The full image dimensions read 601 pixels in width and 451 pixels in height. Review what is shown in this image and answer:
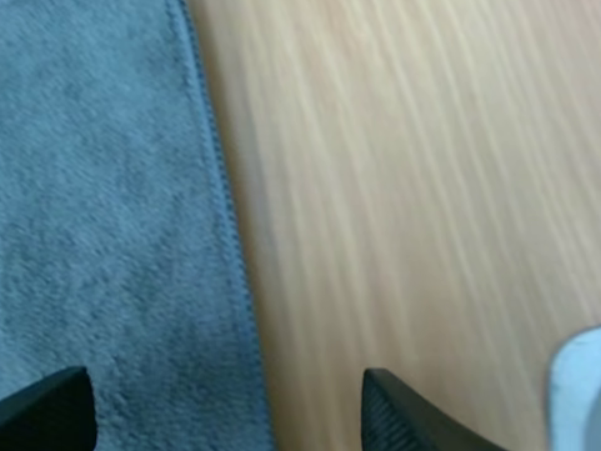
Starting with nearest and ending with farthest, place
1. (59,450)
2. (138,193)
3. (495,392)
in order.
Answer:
(59,450) < (495,392) < (138,193)

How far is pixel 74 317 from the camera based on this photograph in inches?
5.11

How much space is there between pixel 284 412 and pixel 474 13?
0.116 m

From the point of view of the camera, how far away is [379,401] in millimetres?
97

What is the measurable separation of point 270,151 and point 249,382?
62 mm

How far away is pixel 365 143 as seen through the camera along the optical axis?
0.131 metres

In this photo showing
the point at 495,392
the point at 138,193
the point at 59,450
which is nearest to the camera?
the point at 59,450

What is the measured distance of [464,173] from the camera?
0.410 ft

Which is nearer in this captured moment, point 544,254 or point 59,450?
point 59,450

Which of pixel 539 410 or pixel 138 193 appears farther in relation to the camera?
pixel 138 193

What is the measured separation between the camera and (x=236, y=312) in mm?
123

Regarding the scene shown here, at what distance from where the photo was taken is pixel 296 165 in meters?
0.132

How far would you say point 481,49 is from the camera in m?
0.131

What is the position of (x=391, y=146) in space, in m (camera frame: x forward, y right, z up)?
(0.129, 0.024, 0.020)

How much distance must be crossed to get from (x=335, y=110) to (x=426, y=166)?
0.029 meters

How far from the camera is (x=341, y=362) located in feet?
0.393

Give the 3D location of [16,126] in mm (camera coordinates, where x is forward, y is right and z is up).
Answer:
(147, -87, 30)

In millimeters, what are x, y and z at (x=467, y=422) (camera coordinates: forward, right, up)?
(113, 40, -47)

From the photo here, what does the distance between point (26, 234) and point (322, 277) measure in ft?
0.287

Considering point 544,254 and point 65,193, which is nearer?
point 544,254

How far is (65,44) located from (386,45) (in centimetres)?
9.7

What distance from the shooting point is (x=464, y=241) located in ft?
0.399

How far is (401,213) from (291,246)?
30 millimetres
